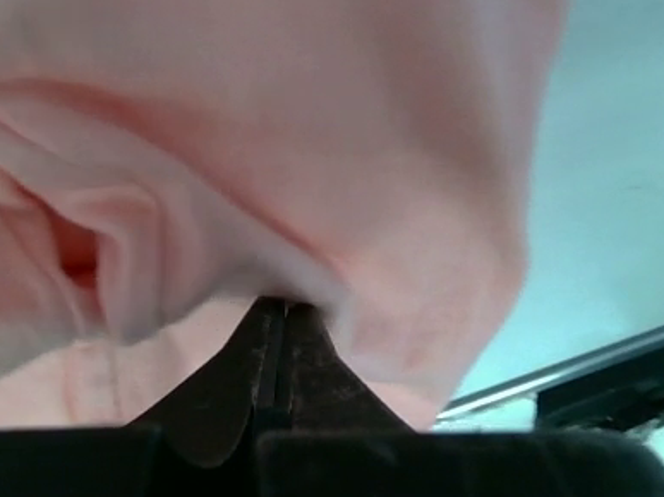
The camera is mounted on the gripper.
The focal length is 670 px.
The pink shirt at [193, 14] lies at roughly 98 millimetres from the camera.
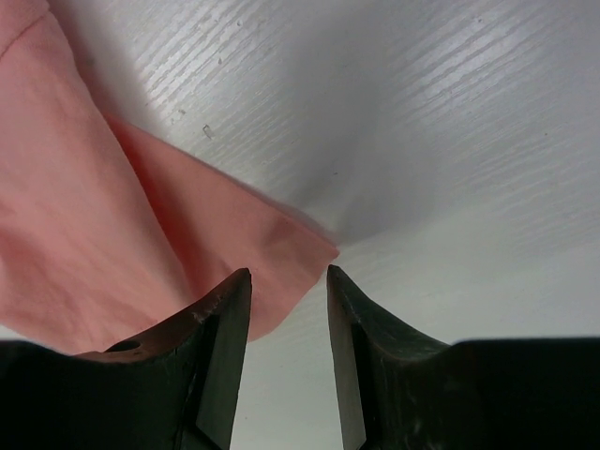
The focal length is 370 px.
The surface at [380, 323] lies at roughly 89 millimetres from the camera.
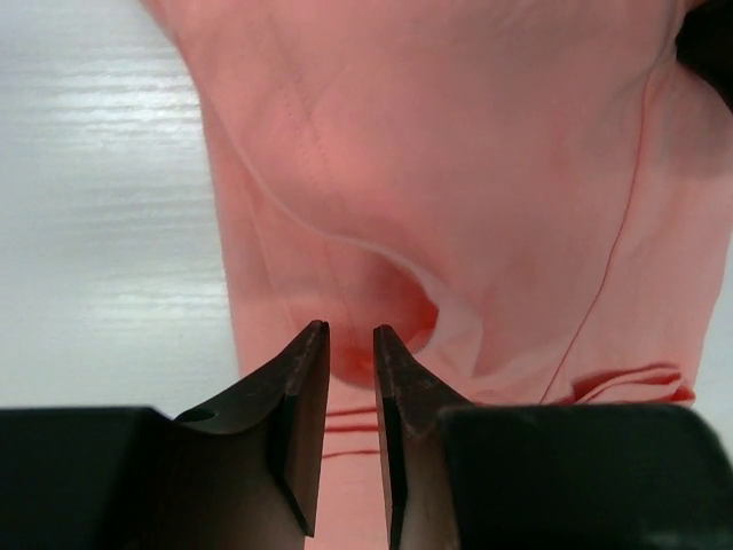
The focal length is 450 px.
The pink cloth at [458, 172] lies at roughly 169 millimetres from the camera.
